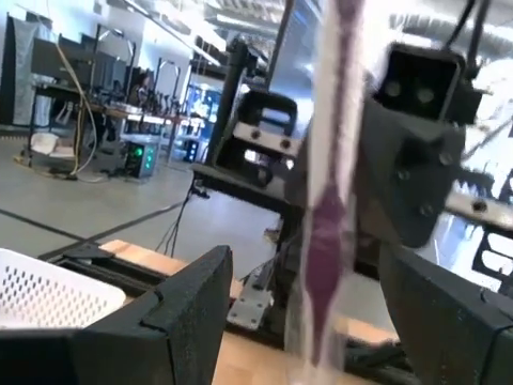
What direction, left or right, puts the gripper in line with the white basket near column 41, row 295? Going by the photo, left.
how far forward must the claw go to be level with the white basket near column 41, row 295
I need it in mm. 251 mm in the pointing direction.
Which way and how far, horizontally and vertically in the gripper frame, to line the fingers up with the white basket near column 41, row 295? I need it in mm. Go 289 mm left and 200 mm down.
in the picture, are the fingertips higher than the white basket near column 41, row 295 Yes.
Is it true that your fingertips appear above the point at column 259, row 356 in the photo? Yes.
